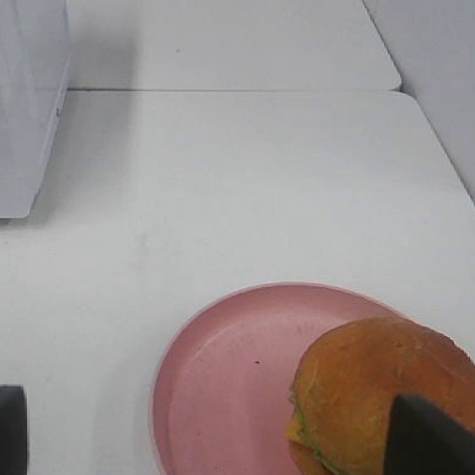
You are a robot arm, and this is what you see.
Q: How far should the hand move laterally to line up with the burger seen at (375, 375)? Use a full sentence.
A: Centering the tool tip on the burger calls for a sideways translation of 0.084 meters right.
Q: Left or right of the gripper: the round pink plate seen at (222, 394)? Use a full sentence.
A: Relative to the gripper, the round pink plate is on the right.
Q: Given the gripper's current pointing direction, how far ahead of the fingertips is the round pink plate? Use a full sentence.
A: In the gripper's forward direction, the gap from the tips to the round pink plate measures 0.252 meters.
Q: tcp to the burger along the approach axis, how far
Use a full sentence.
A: Ignoring sideways offset, the burger is ahead of the fingertips along the gripper's axis by 0.165 meters.
